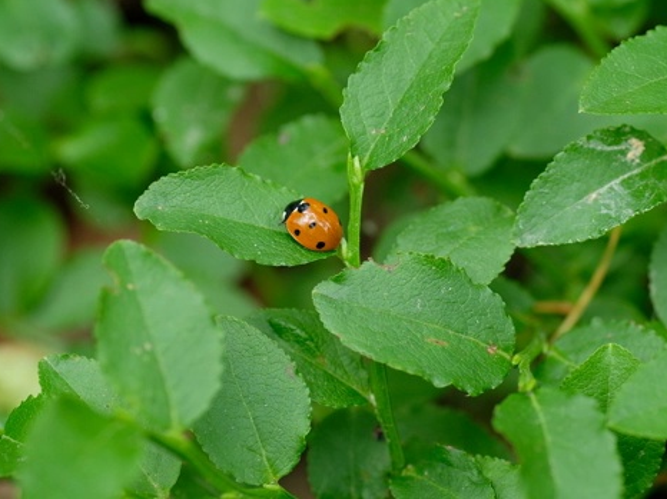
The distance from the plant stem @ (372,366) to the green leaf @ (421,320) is 0.4 inches.
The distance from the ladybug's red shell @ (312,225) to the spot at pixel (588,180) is 1.2 inches.
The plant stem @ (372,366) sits 6.2 inches from the camera.
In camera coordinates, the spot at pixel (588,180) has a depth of 6.3 inches.
